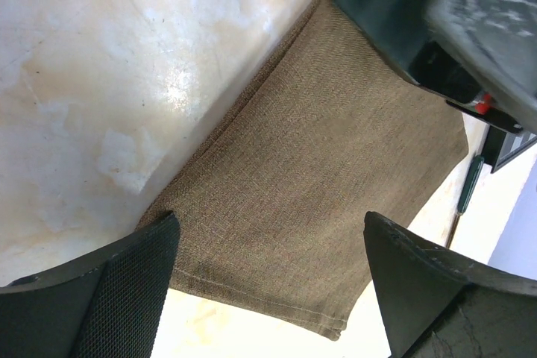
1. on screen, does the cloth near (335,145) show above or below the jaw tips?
Above
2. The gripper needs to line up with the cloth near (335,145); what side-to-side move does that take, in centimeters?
4.2 centimeters right
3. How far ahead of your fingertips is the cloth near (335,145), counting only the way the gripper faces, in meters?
Approx. 0.069 meters
